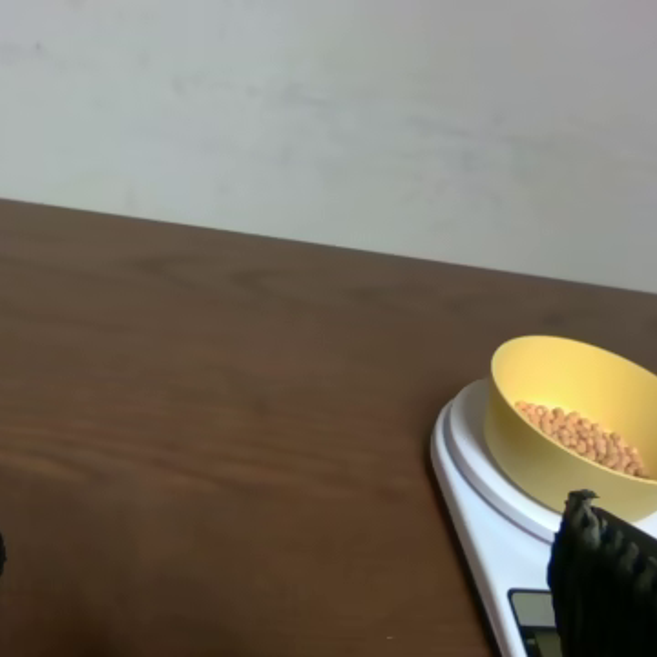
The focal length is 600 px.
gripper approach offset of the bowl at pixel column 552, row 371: 245 mm.
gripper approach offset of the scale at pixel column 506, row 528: 157 mm.
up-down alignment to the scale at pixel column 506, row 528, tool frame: Down: 153 mm.
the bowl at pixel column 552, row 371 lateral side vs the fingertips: Right.
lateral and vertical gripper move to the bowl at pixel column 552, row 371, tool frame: Right: 166 mm, down: 111 mm.
